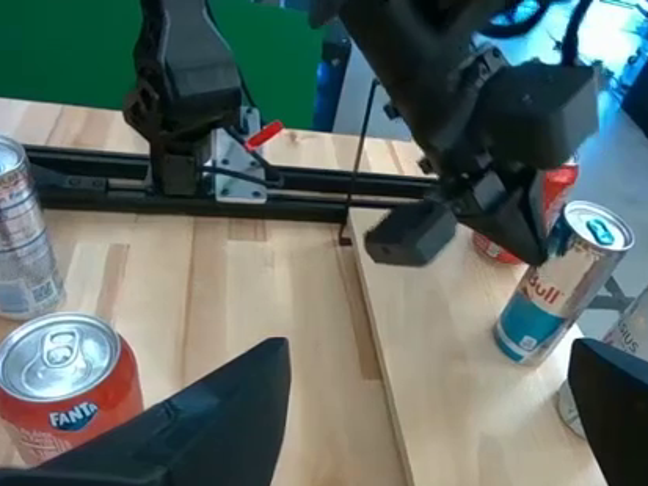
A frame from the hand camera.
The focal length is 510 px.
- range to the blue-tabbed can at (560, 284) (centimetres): 36.4
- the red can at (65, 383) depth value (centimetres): 24.4
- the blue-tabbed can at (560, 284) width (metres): 0.048
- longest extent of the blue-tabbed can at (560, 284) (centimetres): 13.8
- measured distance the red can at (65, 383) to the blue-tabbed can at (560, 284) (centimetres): 30.6
